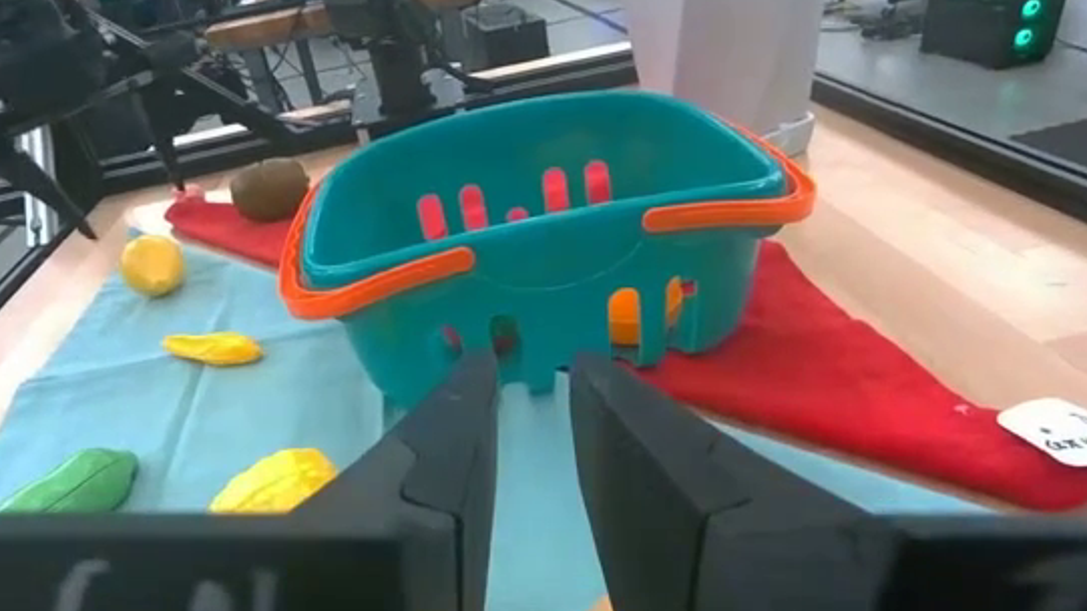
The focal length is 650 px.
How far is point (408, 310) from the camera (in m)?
0.273
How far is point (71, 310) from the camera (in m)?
0.493
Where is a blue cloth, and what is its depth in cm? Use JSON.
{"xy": [115, 396], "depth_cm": 37.9}
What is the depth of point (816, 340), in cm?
31.4
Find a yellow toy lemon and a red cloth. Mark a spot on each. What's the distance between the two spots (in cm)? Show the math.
Yellow toy lemon: pixel (151, 266), depth: about 46.7 cm
Red cloth: pixel (808, 376), depth: about 29.5 cm
Gap in the image plane: about 39.3 cm
Depth gap = 46.7 - 29.5 = 17.2 cm
Total distance = sqrt(gap in the image plane^2 + depth gap^2) = sqrt(39.3^2 + 17.2^2) = 42.9 cm
